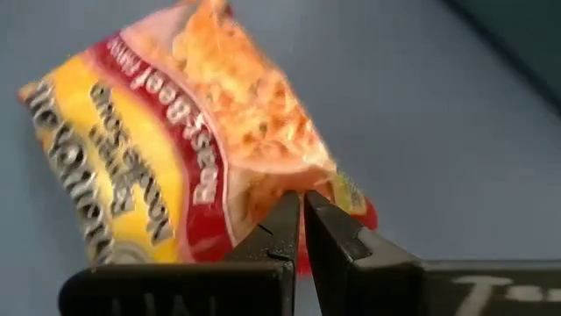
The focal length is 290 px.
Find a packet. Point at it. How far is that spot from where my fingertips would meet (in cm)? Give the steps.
Where the fingertips would meet: pixel (305, 205), depth ≈ 10.9 cm
Packet: pixel (178, 136), depth ≈ 10.8 cm
Ahead = object depth - fingertip depth = 10.8 - 10.9 = -0.1 cm
Right of the fingertips ≈ -4.8 cm
Down from the fingertips ≈ -2.6 cm
Distance = sqrt(ahead^2 + right^2 + down^2) = sqrt((-0.1)^2 + (-4.8)^2 + (-2.6)^2) = 5.5 cm
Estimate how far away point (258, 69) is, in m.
0.12
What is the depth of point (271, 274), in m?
0.04
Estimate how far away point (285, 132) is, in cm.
11.0
